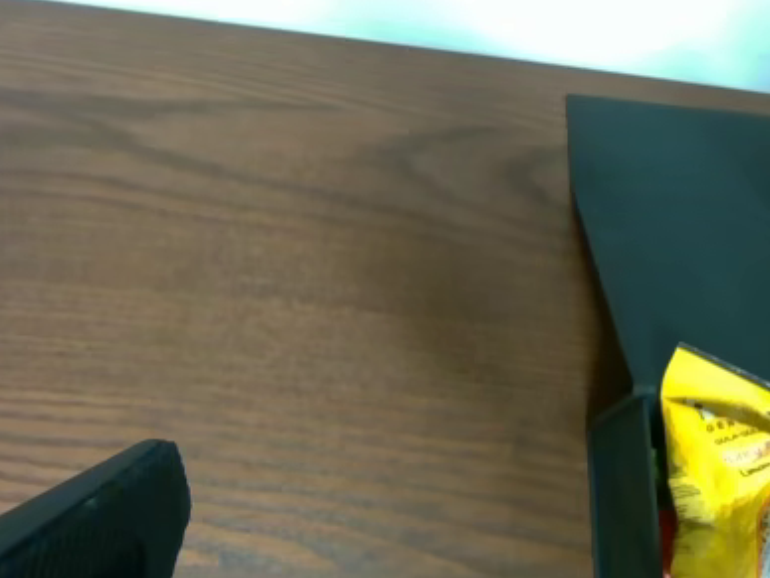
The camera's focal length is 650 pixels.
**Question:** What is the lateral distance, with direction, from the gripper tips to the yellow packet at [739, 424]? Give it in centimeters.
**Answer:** I need to move sideways to line up with the yellow packet at [739, 424], and the move is 12.1 cm right.

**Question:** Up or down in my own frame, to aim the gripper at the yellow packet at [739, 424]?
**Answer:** In the gripper frame, the vertical direction toward the yellow packet at [739, 424] is down.

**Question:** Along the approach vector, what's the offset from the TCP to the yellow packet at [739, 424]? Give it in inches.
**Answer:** Projected onto the approach axis, the distance from the fingertips to the yellow packet at [739, 424] comes to 6.3 in.

